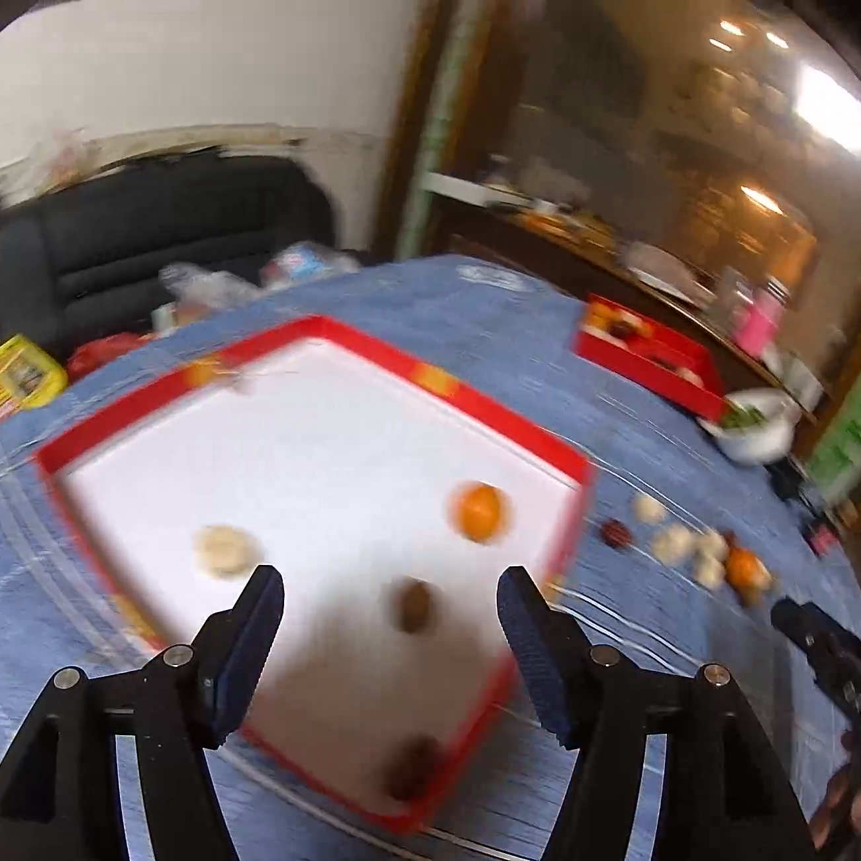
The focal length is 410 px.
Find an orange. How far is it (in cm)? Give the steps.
Location: (478, 503)
Edges: (479, 483), (479, 542)
Size in the image = 542 - 483 = 59 px
Real size ~ 3.3 cm
Depth = focal length * real size / size in the image = 410 * 3.3 / 59 = 22.9 cm
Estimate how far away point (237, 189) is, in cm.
89.6
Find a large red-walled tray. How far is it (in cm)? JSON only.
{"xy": [334, 446], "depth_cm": 26.2}
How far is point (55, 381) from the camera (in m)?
0.516
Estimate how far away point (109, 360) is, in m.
0.604
